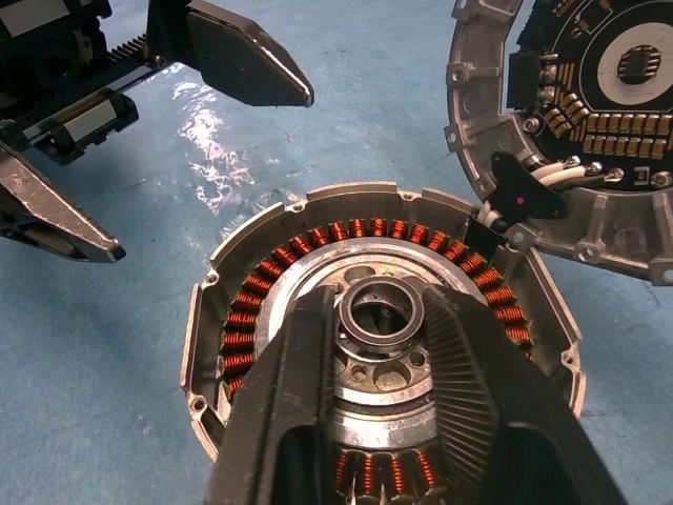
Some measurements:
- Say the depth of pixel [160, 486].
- 110 millimeters, roughly.
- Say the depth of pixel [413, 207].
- 122 millimeters, roughly.
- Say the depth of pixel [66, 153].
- 146 millimeters, roughly.
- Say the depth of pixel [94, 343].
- 135 millimeters, roughly.
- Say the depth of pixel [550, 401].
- 62 millimeters, roughly.
